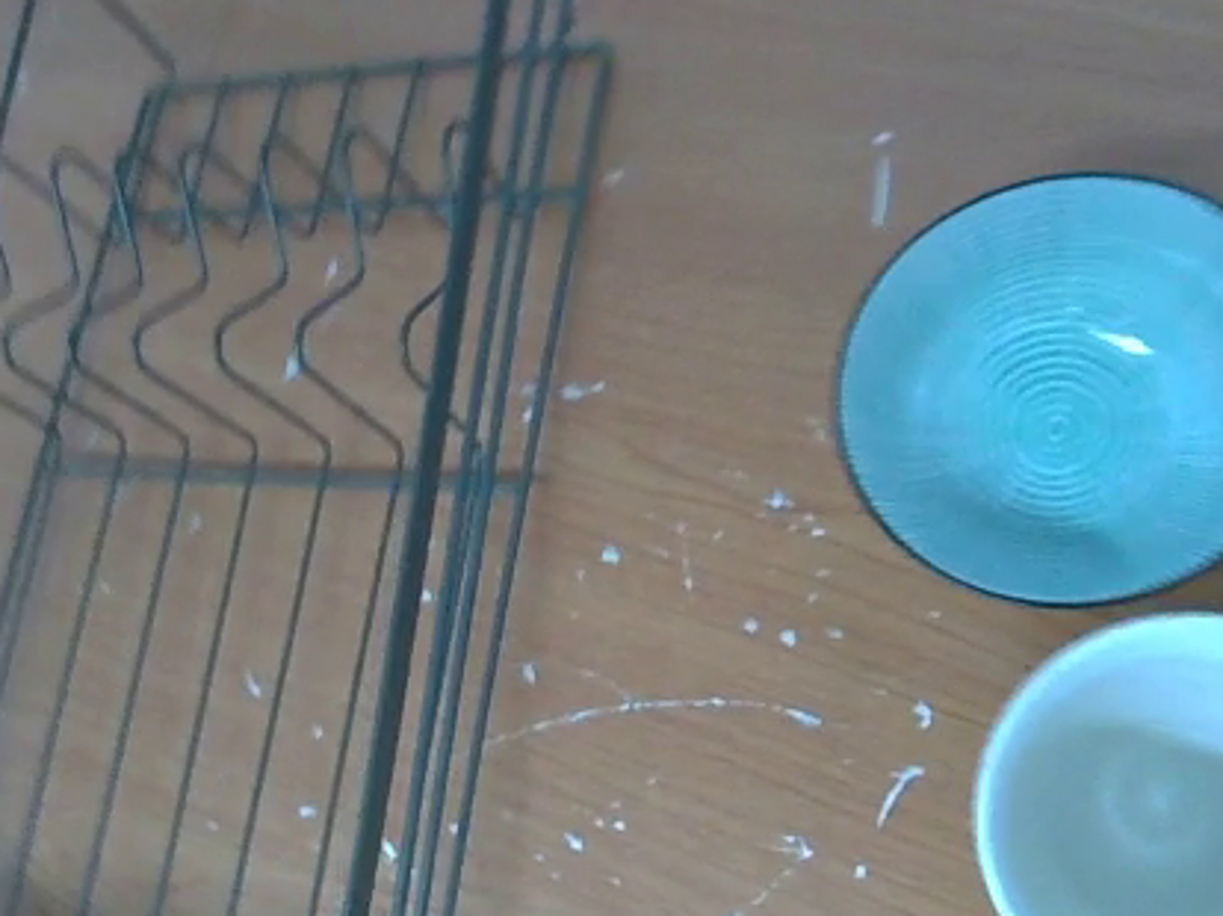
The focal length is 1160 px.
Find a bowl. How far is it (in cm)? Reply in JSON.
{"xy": [1082, 391], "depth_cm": 32.3}
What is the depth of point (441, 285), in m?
0.418
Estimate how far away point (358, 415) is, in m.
0.419
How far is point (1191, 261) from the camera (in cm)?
28.9
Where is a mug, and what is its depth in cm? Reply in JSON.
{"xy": [1206, 796], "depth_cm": 29.8}
